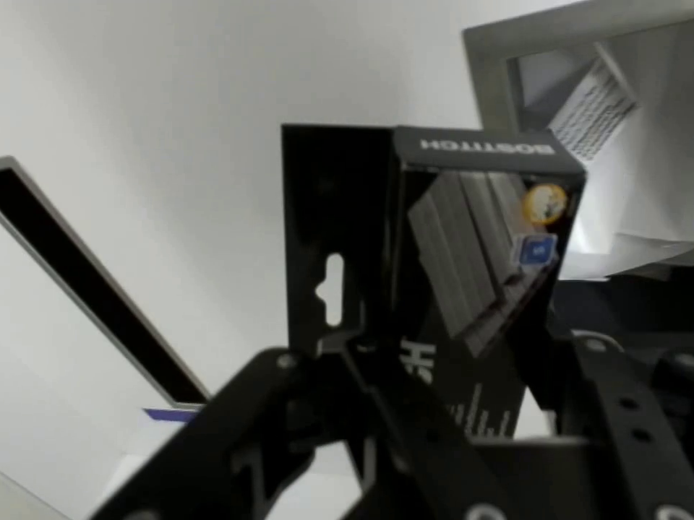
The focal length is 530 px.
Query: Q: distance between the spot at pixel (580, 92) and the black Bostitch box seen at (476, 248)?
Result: Approximately 36.2 centimetres.
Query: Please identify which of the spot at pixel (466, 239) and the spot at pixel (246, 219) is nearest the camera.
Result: The spot at pixel (466, 239).
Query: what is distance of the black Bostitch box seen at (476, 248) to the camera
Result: Approximately 12.8 centimetres.
